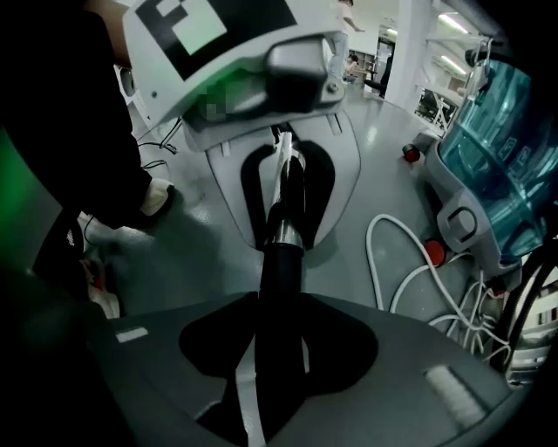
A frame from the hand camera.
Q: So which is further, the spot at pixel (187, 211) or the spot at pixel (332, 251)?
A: spot at pixel (187, 211)
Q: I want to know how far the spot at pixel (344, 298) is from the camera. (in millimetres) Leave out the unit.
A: 145
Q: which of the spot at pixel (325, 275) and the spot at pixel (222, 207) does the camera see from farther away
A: spot at pixel (222, 207)
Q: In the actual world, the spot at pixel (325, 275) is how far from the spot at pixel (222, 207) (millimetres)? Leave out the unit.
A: 210
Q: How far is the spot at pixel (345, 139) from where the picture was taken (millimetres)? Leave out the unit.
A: 69
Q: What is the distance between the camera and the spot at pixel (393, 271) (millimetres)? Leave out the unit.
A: 150
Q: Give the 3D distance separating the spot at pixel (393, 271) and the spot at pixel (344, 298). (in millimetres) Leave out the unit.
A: 87
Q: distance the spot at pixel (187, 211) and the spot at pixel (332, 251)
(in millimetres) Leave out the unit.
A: 284
